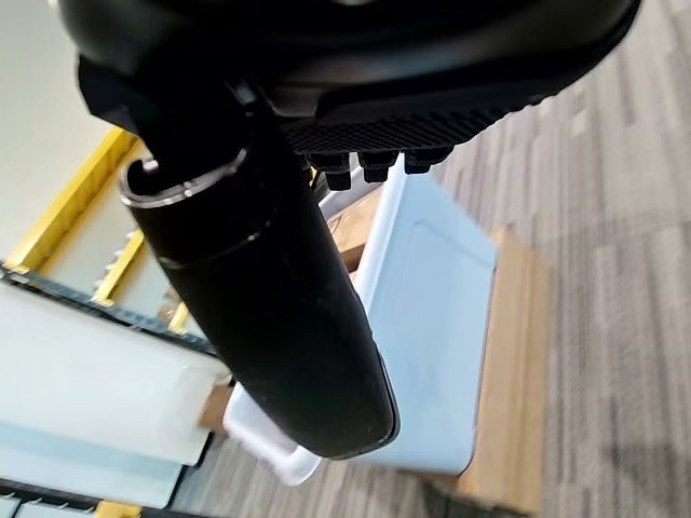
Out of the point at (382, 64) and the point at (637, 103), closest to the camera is the point at (382, 64).
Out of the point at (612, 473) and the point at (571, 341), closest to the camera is the point at (612, 473).
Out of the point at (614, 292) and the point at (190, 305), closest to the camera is the point at (190, 305).
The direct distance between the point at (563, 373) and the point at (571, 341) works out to 2.7 in.
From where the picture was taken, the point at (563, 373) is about 25.0 in away.
